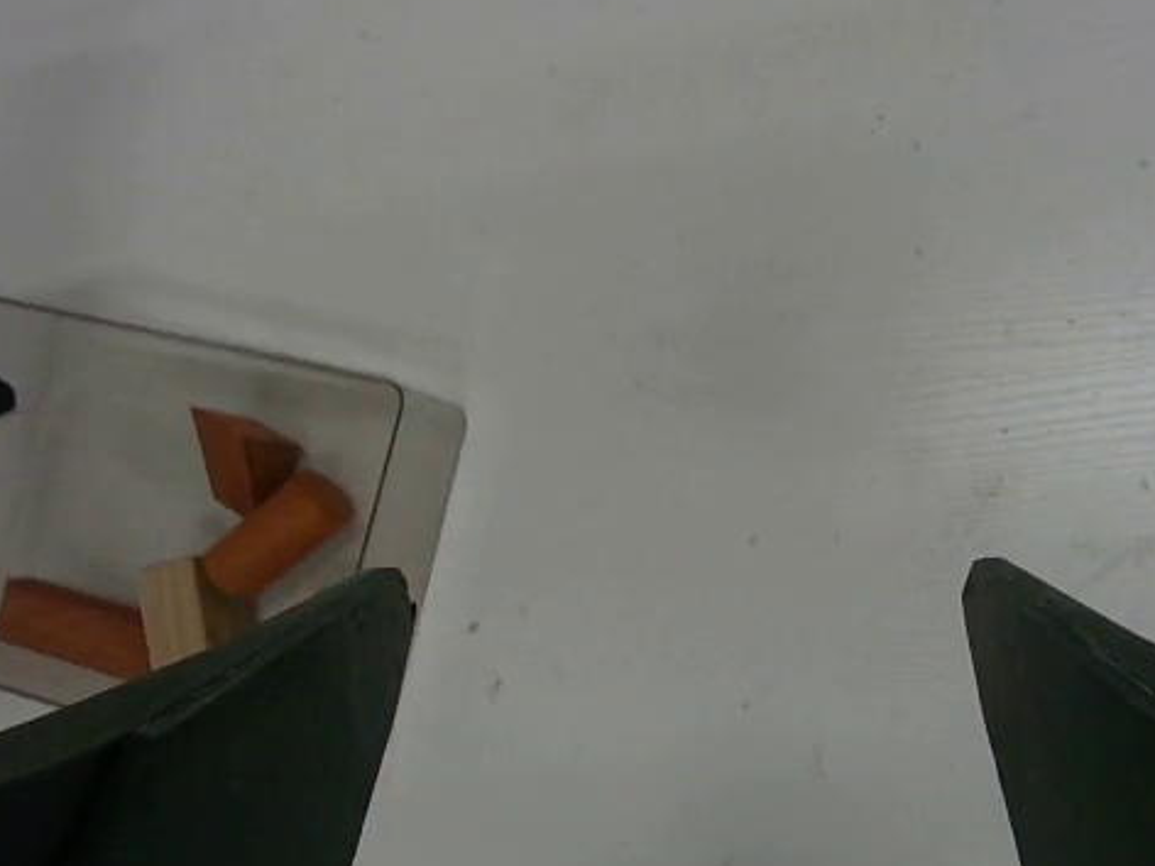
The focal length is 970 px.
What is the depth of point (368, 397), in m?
0.445
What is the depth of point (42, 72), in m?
0.536
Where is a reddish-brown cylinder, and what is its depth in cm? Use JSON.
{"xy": [309, 510], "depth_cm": 42.4}
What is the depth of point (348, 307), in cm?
45.5
